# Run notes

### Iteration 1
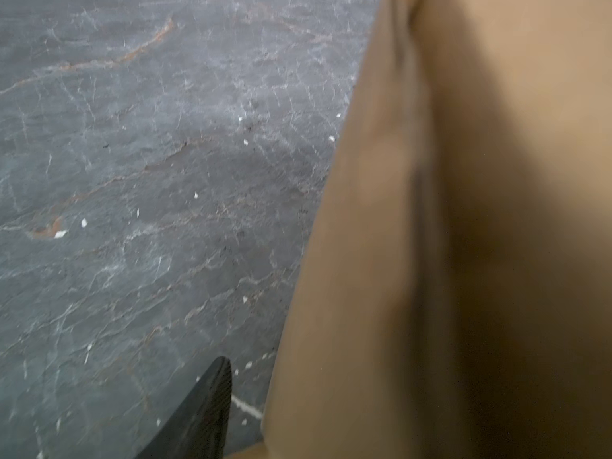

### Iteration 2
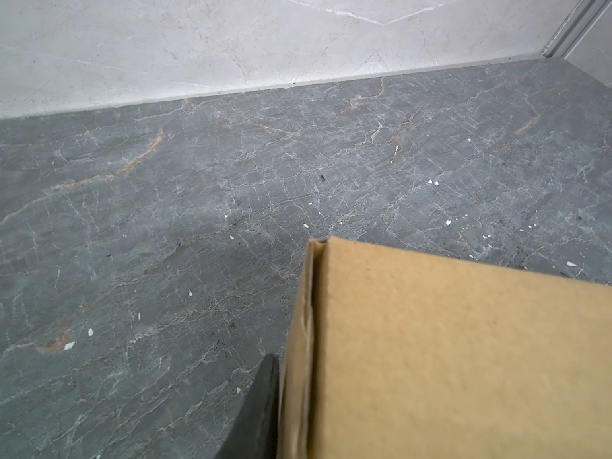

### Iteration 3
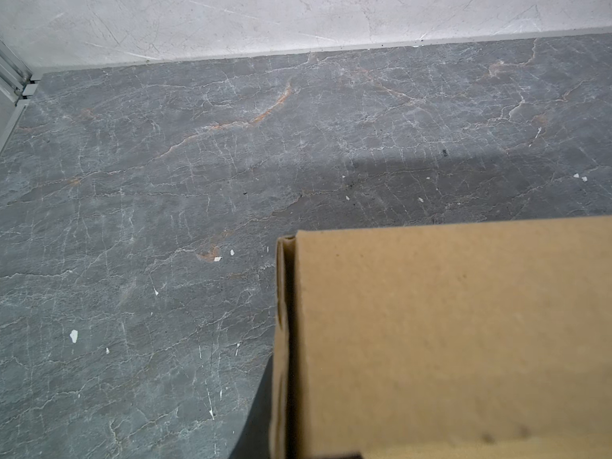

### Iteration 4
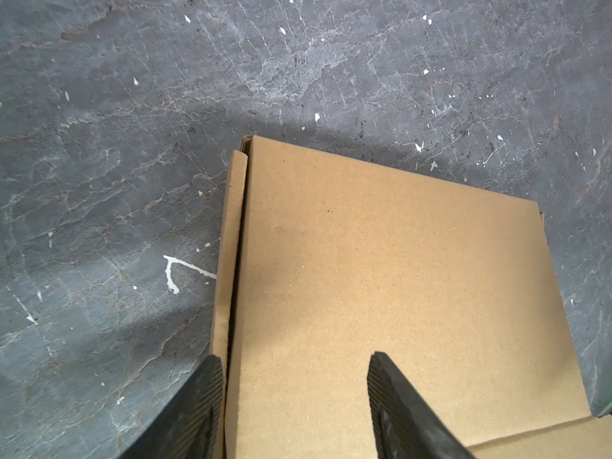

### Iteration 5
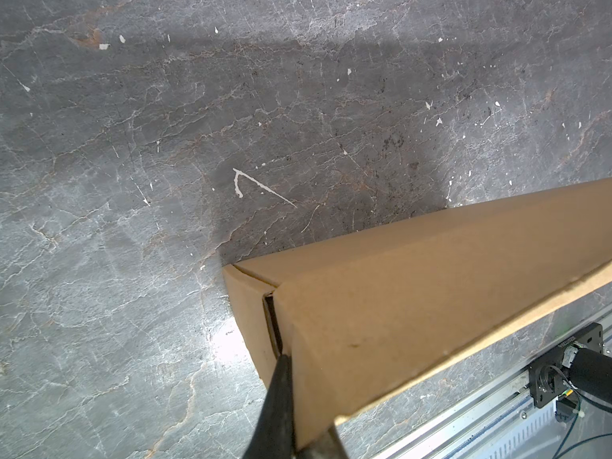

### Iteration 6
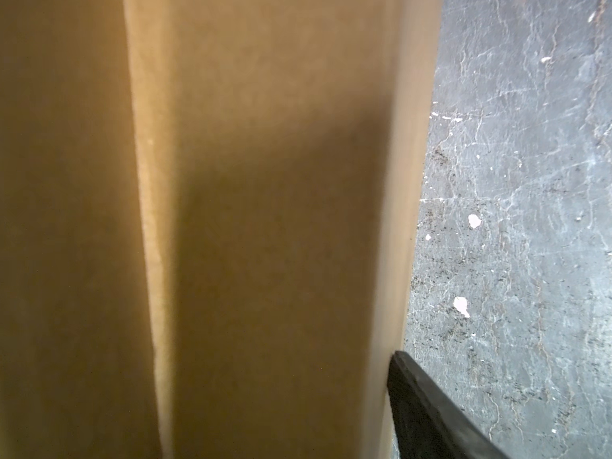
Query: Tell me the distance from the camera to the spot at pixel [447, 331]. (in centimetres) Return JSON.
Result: {"estimate_cm": 18.7}
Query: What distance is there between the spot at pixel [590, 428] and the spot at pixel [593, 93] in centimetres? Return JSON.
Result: {"estimate_cm": 16.8}
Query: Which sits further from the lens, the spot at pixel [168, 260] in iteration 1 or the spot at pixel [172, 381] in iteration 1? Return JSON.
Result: {"estimate": "spot at pixel [168, 260] in iteration 1"}
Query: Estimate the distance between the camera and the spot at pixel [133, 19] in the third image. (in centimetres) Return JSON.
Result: {"estimate_cm": 33.4}
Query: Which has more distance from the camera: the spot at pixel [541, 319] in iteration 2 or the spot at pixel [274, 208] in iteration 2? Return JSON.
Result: {"estimate": "spot at pixel [274, 208] in iteration 2"}
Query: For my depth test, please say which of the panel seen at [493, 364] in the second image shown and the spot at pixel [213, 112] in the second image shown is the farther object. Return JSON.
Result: {"estimate": "spot at pixel [213, 112] in the second image shown"}
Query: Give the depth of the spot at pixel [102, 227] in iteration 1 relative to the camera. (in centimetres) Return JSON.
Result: {"estimate_cm": 17.4}
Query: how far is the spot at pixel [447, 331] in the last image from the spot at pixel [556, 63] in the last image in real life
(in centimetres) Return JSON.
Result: {"estimate_cm": 15.4}
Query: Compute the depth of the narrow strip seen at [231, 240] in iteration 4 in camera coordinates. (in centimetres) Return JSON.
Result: {"estimate_cm": 13.8}
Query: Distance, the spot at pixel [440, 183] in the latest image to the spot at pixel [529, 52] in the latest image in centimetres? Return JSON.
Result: {"estimate_cm": 7.4}
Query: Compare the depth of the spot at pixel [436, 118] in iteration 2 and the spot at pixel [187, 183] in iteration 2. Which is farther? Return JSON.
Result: {"estimate": "spot at pixel [436, 118] in iteration 2"}
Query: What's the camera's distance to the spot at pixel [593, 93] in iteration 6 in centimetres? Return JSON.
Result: {"estimate_cm": 13.4}
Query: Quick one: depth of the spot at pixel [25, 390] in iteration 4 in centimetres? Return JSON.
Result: {"estimate_cm": 14.9}
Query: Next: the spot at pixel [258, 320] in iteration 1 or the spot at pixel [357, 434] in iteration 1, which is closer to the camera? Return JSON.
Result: {"estimate": "spot at pixel [357, 434] in iteration 1"}
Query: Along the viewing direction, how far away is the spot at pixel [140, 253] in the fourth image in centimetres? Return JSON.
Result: {"estimate_cm": 17.1}
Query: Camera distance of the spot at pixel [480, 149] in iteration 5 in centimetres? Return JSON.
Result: {"estimate_cm": 36.3}
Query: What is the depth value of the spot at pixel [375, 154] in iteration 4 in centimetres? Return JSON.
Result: {"estimate_cm": 24.6}
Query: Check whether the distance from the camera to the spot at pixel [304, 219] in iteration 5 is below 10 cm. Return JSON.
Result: {"estimate": false}
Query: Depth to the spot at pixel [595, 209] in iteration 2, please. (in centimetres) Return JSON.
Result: {"estimate_cm": 32.7}
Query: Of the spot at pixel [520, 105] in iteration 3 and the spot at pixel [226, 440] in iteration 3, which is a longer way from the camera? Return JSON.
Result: {"estimate": "spot at pixel [520, 105] in iteration 3"}
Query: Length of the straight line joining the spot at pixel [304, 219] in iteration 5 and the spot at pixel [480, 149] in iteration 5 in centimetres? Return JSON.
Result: {"estimate_cm": 26.7}
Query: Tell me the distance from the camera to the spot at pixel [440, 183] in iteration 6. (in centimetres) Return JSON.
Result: {"estimate_cm": 17.3}
